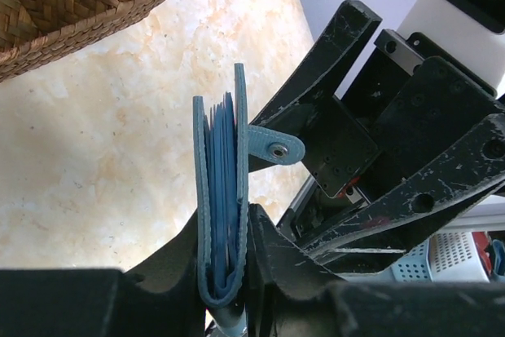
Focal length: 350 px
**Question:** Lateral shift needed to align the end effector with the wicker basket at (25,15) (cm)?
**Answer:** 14.4 cm to the left

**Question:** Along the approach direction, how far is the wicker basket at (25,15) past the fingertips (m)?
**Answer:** roughly 0.156 m

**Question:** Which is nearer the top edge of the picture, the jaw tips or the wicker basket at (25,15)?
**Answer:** the wicker basket at (25,15)

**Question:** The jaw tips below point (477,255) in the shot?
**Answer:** no

